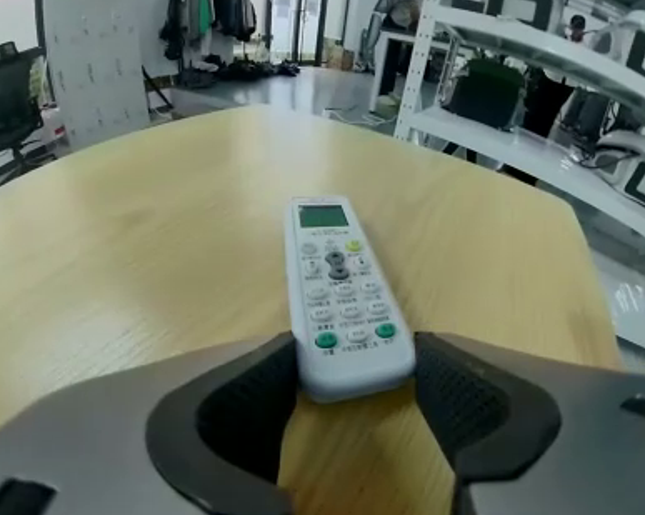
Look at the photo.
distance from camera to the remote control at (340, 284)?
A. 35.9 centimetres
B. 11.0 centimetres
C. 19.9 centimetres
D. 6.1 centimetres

B.

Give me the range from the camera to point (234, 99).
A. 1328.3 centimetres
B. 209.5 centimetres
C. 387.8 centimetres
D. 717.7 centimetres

B.

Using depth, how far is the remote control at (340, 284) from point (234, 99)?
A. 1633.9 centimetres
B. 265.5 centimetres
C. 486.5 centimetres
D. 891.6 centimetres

B.

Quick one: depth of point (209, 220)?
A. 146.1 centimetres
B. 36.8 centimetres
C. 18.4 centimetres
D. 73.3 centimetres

C.

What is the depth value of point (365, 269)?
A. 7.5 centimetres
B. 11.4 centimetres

B.

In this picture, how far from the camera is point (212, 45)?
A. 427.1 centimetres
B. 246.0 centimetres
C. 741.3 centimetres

B.

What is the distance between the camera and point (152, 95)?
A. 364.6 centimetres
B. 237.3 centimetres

B.

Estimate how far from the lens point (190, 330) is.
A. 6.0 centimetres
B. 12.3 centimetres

B.

